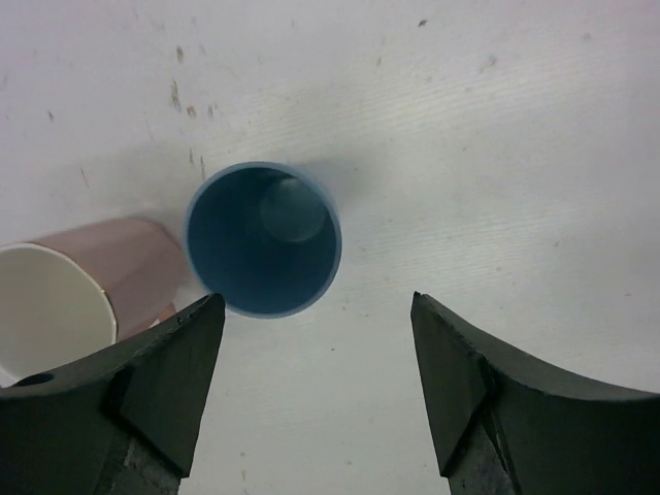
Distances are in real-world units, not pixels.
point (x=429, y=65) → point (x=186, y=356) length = 237 millimeters
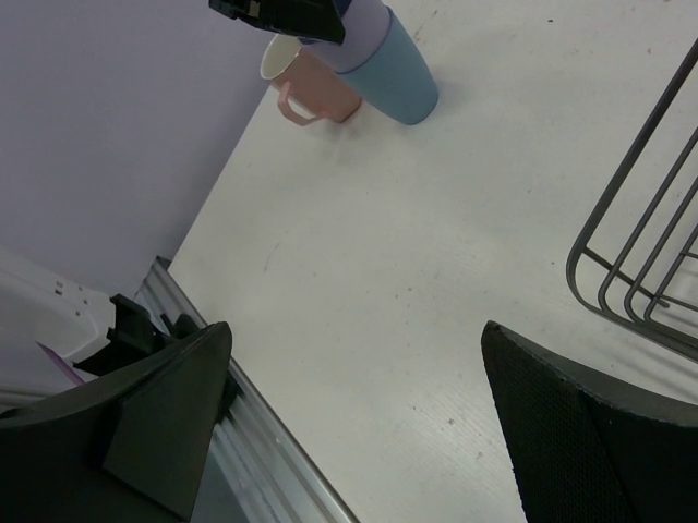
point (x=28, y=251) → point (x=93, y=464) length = 745 millimeters
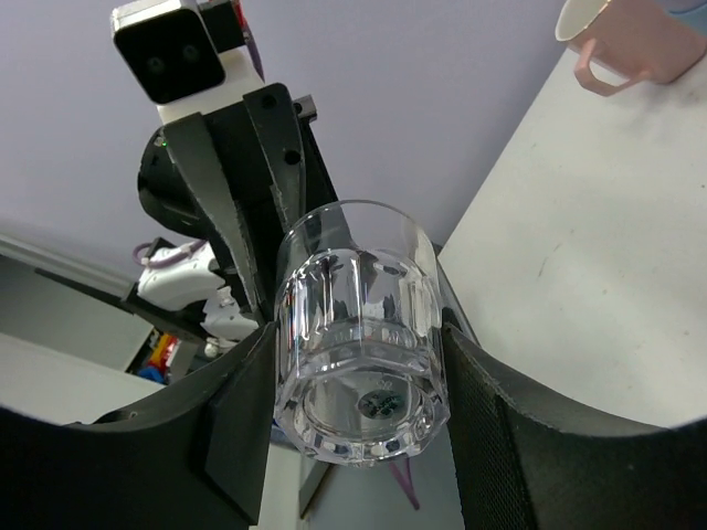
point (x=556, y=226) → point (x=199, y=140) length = 403 millimeters
